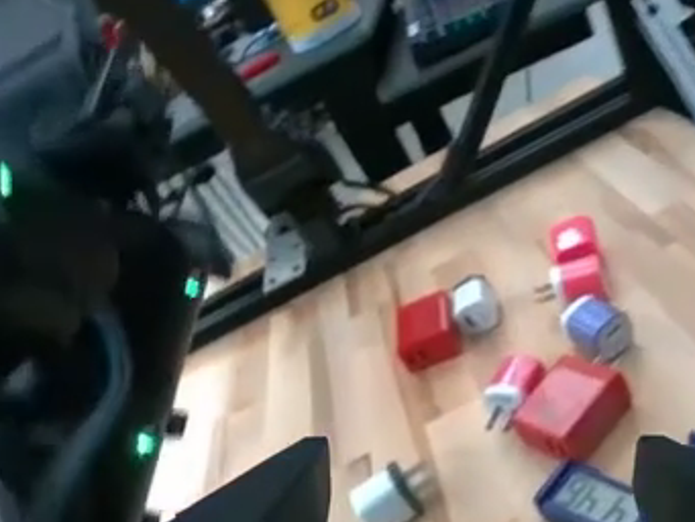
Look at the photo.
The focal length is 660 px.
How far should the end effector advance along its axis to be level with the white plug near [475, 306], in centimeters?
around 38.3 centimeters
Is the pointing axis of your fingers within 5 centimeters of the white plug near [475, 306]?
no
